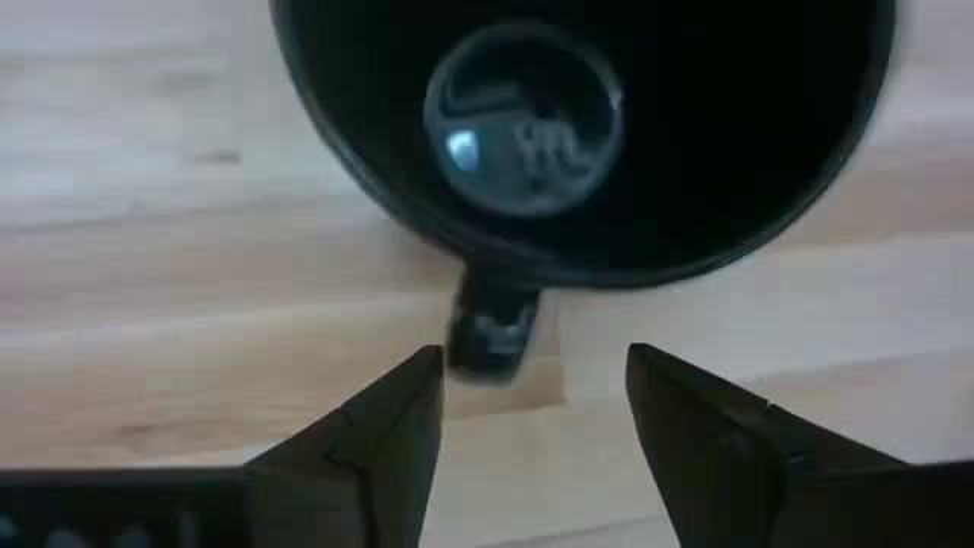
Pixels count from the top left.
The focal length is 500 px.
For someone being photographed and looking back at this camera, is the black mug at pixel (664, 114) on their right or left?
Left
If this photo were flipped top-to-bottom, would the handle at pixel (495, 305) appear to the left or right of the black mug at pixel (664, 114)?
Left
